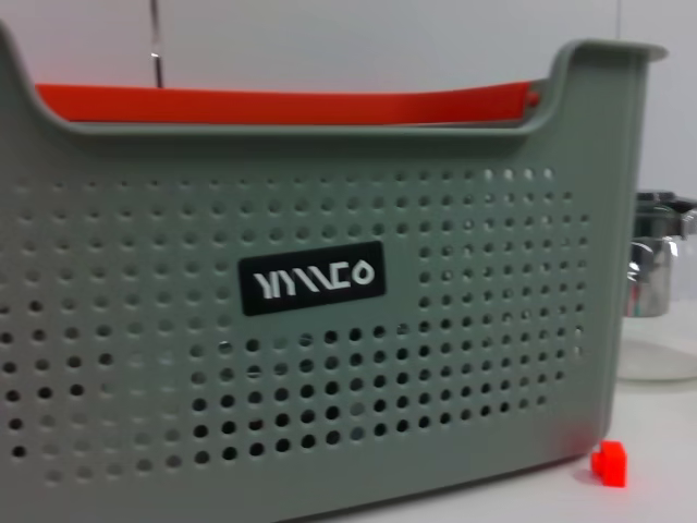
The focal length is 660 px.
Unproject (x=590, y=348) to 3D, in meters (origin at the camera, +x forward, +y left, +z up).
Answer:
(0.312, -0.116, -0.039)

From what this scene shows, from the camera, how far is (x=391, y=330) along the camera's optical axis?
267 millimetres

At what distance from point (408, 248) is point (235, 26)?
0.945ft

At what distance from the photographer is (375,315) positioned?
0.263 m

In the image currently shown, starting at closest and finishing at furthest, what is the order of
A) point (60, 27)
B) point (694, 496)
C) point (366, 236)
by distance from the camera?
point (366, 236) < point (694, 496) < point (60, 27)

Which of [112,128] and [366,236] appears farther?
[366,236]

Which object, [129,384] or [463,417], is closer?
[129,384]

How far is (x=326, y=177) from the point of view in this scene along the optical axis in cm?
24.6

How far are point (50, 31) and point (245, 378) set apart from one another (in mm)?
312

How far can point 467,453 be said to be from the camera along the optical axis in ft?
0.960

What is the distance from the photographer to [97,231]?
8.82 inches

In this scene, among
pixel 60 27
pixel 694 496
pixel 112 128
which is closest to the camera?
pixel 112 128

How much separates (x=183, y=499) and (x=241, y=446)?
0.094ft

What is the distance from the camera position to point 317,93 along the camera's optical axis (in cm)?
50.2

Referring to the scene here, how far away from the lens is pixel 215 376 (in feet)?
0.805

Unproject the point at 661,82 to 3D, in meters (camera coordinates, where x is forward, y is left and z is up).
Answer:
(0.617, -0.294, 0.169)

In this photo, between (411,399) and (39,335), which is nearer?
(39,335)

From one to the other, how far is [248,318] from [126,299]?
0.043 metres

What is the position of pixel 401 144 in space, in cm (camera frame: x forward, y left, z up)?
(25.3, -2.3, 4.6)

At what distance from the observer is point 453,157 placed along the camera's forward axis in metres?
0.264

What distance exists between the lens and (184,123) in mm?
469

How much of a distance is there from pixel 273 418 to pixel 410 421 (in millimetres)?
59

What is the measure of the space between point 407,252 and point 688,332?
0.863 feet
